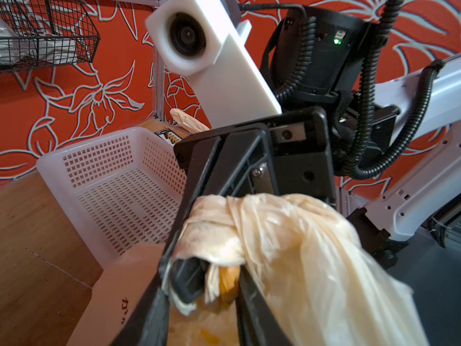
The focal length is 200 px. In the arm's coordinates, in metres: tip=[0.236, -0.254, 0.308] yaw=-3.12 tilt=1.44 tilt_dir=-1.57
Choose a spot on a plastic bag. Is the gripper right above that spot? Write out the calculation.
Plastic bag: pixel (335, 299)
Going straight down, the gripper lands at: (201, 275)
Offset right in the picture ~ 0.043 m
Offset up in the picture ~ -0.019 m
Picture right, in the arm's axes = (cos(yaw), sin(yaw)) = (cos(-3.12), sin(-3.12)) = (-1.000, -0.022)
Picture up, in the arm's axes = (-sin(yaw), cos(yaw)) = (0.022, -1.000)
Move = offset right * picture right + offset up * picture up = 0.043 * (-1.000, -0.022) + (-0.019) * (0.022, -1.000) = (-0.043, 0.018) m
New position = tip + move = (0.236, -0.254) + (-0.043, 0.018) = (0.193, -0.236) m
Distance to move = sqrt((-0.043)**2 + 0.018**2) = 0.047 m
Lined up (within 0.02 m)? 0.047 >= 0.02, so no
